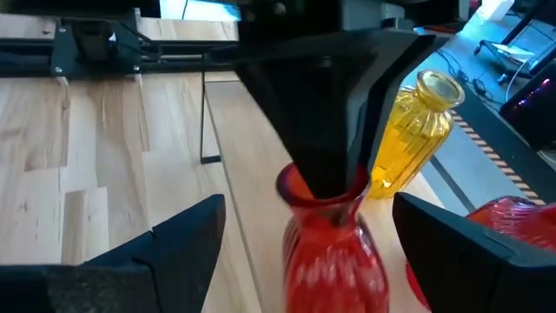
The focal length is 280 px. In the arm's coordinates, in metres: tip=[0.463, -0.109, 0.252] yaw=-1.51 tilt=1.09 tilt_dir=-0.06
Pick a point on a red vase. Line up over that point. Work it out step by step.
Red vase: pixel (334, 274)
Spot straight below the gripper: (263, 289)
Offset right in the image ≈ 0.020 m
Offset up in the image ≈ -0.014 m, after correcting for the viewing angle (in raw pixels, the point is above the landing spot)
Image right, in the arm's axes = (cos(yaw), sin(yaw)) = (cos(-1.51), sin(-1.51)) = (0.061, -0.998)
Image up, in the arm's axes = (-sin(yaw), cos(yaw)) = (0.998, 0.061)
Move = offset right × image right + offset up × image up = 0.020 × (0.061, -0.998) + (-0.014) × (0.998, 0.061) = (-0.013, -0.021) m
Goal = tip + move = (0.463, -0.109) + (-0.013, -0.021) = (0.450, -0.130) m
Length of the move = √((-0.013)² + (-0.021)²) = 0.025 m
Lined up to begin with (within 0.02 m)? 0.025 ≥ 0.02, so no
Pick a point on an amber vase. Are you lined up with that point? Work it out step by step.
Amber vase: pixel (420, 124)
Spot straight below the gripper: (263, 289)
Offset right in the image ≈ 0.093 m
Offset up in the image ≈ 0.091 m
Image right, in the arm's axes = (cos(yaw), sin(yaw)) = (cos(-1.51), sin(-1.51)) = (0.061, -0.998)
Image up, in the arm's axes = (-sin(yaw), cos(yaw)) = (0.998, 0.061)
Move = offset right × image right + offset up × image up = 0.093 × (0.061, -0.998) + 0.091 × (0.998, 0.061) = (0.096, -0.087) m
Goal = tip + move = (0.463, -0.109) + (0.096, -0.087) = (0.559, -0.196) m
Length of the move = √(0.096² + (-0.087)²) = 0.130 m
Lined up (within 0.02 m)? 0.130 ≥ 0.02, so no
